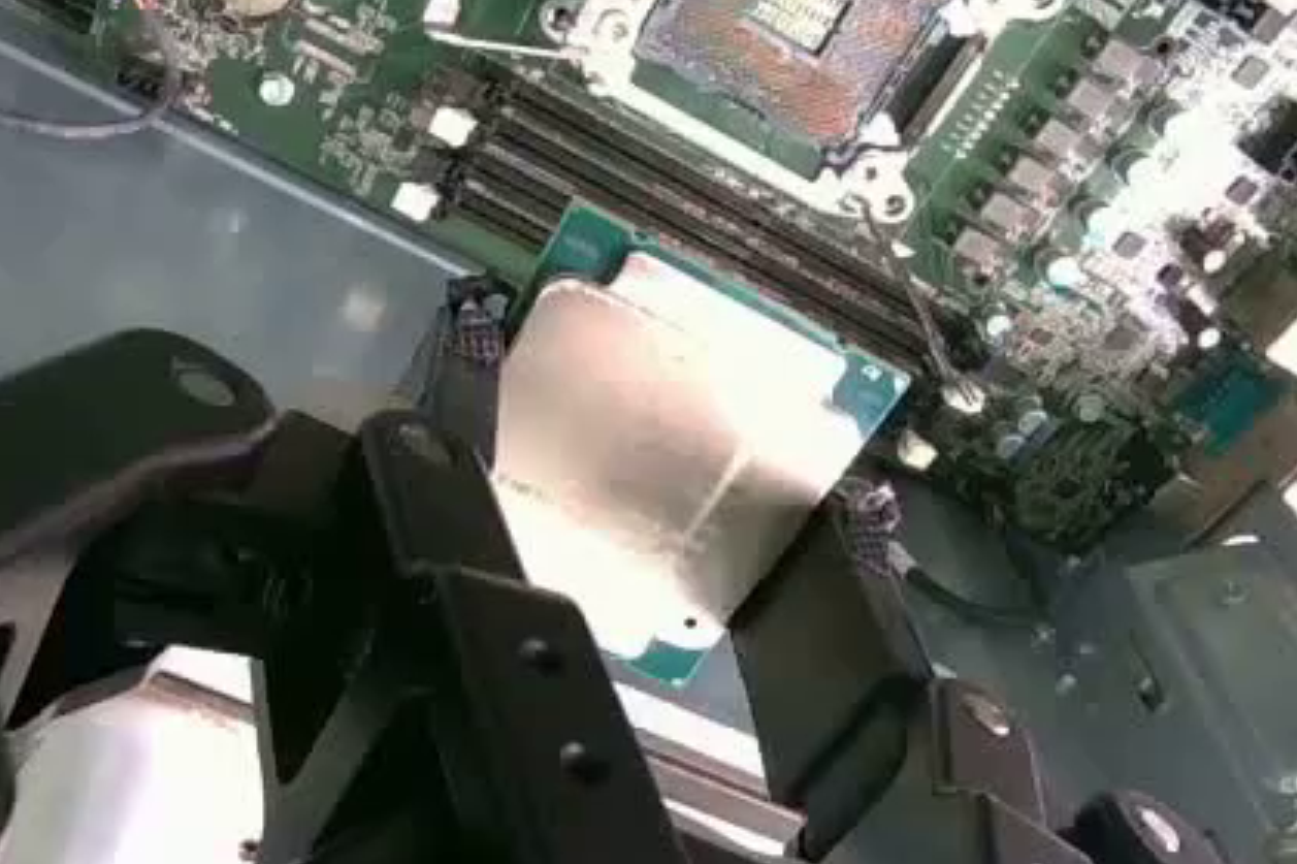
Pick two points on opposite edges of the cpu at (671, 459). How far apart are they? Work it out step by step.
Physical size ≈ 4.3 cm
Edges: (510, 354), (793, 538)
Size in the image = √((793 − 510)² + (538 − 354)²) = 338 px
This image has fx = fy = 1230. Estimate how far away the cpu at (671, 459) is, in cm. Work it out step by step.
Distance from the camera = focal length × physical size / size in the image = 1230 × 4.3 / 338 = 15.6 cm
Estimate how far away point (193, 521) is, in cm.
10.4
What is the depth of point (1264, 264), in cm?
30.7
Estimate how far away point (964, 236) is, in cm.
30.2
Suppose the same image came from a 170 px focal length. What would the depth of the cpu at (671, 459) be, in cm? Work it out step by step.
Distance from the camera = focal length × physical size / size in the image = 170 × 4.3 / 338 = 2.2 cm
